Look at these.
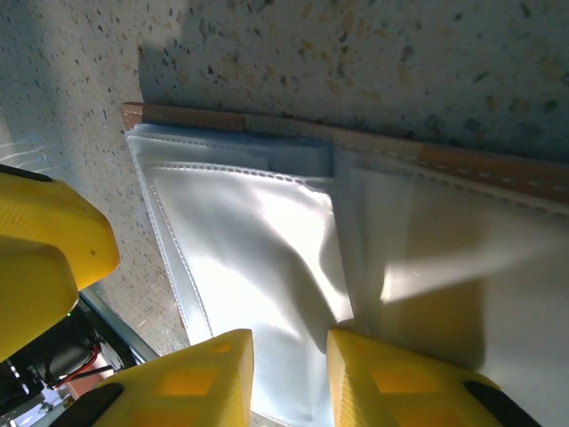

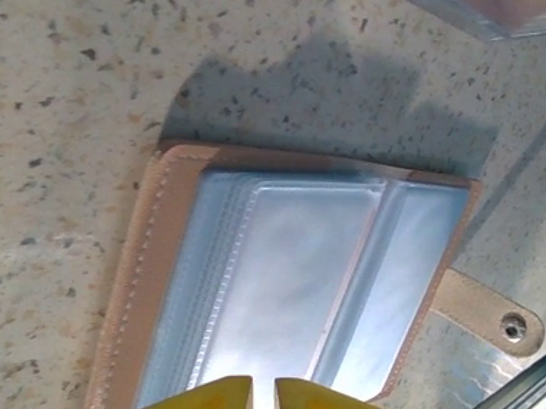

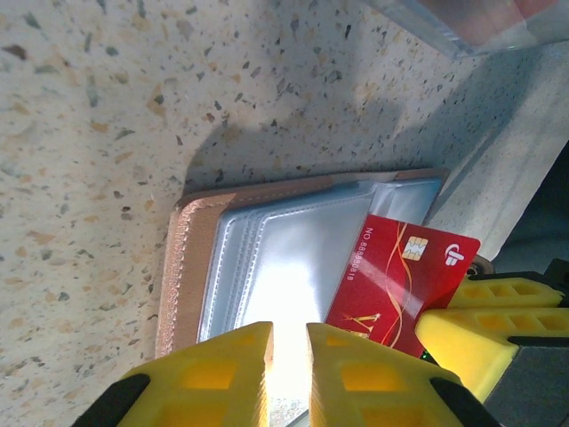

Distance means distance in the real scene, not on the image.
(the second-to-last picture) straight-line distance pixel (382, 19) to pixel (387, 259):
3.1 in
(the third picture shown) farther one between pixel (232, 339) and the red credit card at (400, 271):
the red credit card at (400, 271)
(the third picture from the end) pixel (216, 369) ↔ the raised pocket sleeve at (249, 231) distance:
1.4 in
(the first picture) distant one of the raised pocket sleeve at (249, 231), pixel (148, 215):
pixel (148, 215)
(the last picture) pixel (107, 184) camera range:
2.8 in
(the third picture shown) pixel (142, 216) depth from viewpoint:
3.1 in
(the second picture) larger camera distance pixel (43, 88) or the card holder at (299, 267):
the card holder at (299, 267)
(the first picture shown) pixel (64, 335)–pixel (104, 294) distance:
4.4 in
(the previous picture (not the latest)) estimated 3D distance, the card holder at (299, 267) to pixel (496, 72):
4.6 in
